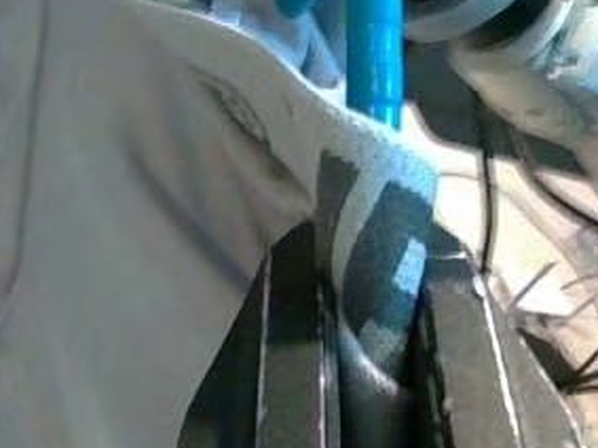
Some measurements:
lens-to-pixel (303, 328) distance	77 mm
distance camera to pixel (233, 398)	75 mm
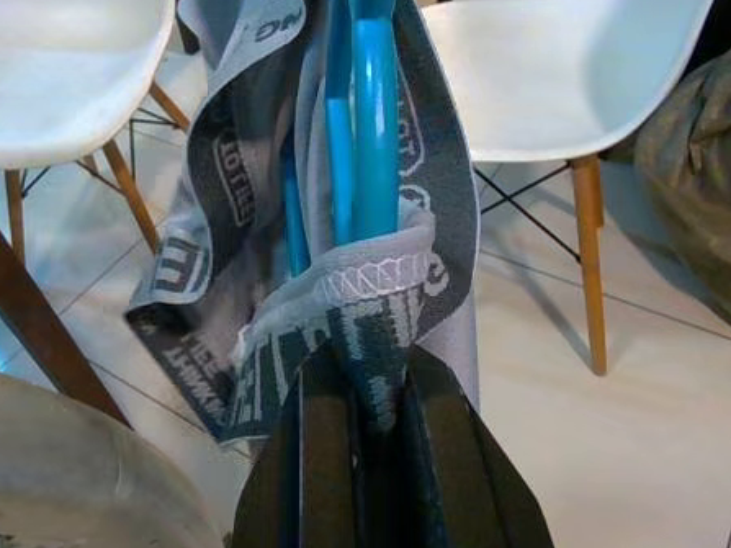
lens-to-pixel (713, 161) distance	1081 mm
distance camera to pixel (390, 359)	83 mm
